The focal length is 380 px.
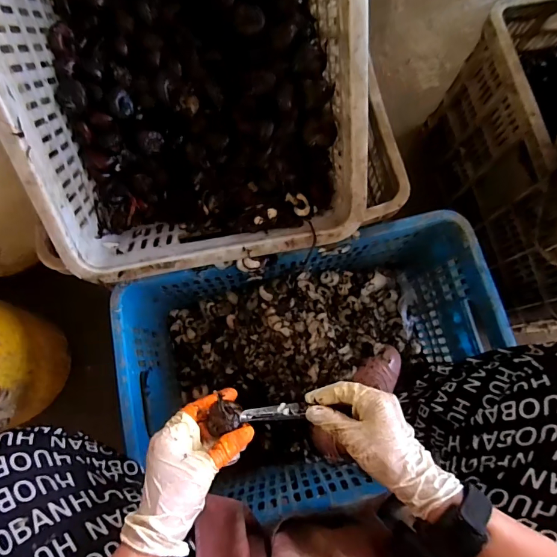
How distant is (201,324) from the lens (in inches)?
27.88

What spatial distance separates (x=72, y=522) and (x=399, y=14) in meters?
1.243

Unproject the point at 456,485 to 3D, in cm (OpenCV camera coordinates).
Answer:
(15.4, 18.0, 32.9)

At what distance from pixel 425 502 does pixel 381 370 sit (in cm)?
35.9

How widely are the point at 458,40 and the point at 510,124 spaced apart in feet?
1.492

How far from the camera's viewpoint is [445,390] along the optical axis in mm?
462

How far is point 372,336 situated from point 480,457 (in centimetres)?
33.3

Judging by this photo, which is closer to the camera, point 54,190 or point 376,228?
point 54,190

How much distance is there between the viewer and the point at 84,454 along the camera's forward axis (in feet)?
1.401

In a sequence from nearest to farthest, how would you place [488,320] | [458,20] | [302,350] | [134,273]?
[134,273] < [488,320] < [302,350] < [458,20]

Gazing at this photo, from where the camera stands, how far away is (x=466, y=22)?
0.958m

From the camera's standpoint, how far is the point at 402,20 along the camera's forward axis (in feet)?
3.229

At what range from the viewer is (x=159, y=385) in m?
0.571

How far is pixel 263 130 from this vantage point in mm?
461

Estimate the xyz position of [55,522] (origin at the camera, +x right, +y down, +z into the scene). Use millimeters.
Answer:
(-218, 238, 369)

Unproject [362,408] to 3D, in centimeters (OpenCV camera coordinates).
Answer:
(8.1, 12.6, 36.8)

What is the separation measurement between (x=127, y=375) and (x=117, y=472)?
0.365 feet

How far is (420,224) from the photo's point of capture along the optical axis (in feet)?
1.781

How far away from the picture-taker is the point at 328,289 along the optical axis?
684 mm

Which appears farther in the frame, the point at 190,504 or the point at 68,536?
the point at 68,536

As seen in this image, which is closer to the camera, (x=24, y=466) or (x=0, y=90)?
(x=0, y=90)

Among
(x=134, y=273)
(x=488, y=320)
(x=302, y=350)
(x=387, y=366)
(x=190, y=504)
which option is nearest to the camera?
(x=190, y=504)

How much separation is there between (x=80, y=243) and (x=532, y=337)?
2.809 feet
